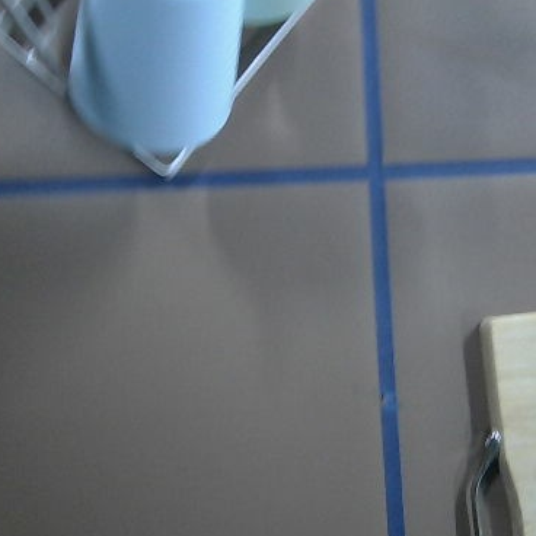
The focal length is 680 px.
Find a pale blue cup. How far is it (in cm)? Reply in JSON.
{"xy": [160, 12], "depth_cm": 24.9}
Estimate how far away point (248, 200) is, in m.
0.40
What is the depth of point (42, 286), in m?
0.39
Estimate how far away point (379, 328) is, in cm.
39.9
